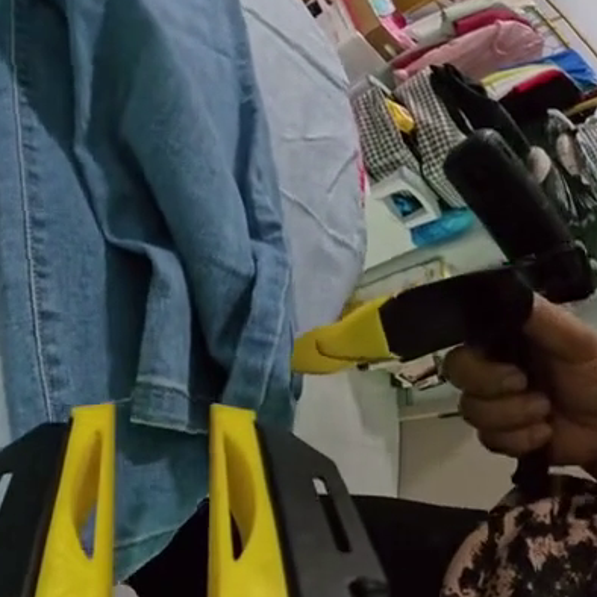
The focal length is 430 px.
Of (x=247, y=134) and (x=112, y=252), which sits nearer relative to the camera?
(x=112, y=252)

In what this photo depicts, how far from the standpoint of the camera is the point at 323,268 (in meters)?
0.361

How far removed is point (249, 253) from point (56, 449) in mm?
165

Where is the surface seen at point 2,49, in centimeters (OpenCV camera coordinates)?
(-15.4, -16.3, 19.8)

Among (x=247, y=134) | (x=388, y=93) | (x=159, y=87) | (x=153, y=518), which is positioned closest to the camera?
(x=153, y=518)

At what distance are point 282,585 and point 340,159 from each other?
1.494 feet

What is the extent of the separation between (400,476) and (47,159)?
206.6 centimetres

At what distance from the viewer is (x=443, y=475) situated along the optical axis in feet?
5.958

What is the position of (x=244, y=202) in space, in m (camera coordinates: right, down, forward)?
(-0.033, -0.064, 0.287)

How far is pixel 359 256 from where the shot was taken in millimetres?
422

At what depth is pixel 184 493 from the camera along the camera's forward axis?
0.194m

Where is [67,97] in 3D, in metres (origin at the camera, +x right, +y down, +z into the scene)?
(-0.122, -0.126, 0.220)

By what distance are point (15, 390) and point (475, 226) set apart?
63.73 inches

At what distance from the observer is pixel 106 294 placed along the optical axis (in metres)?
0.198

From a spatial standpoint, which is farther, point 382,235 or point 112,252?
point 382,235

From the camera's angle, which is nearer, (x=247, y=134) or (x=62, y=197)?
(x=62, y=197)

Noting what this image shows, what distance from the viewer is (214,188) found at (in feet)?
0.763

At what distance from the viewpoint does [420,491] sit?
1853 millimetres

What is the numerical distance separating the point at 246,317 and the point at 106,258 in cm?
7.7

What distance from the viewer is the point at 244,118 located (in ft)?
1.116

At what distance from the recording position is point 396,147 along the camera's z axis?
1372 mm

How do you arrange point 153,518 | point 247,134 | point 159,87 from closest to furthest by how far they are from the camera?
point 153,518, point 159,87, point 247,134

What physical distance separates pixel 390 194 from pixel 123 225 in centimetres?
141.6
